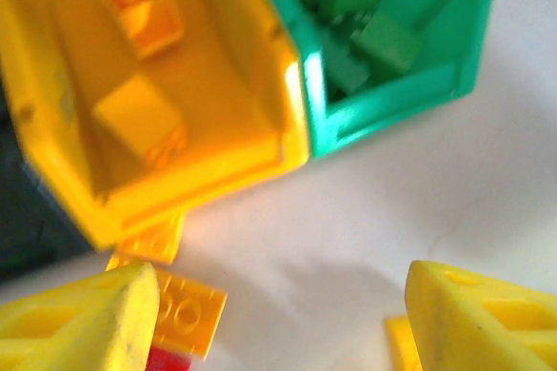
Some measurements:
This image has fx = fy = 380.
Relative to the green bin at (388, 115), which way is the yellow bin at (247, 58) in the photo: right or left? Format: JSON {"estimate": "left"}
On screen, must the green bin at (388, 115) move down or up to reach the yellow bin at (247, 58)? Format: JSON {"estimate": "up"}
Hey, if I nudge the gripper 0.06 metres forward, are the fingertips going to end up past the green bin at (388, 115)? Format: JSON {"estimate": false}
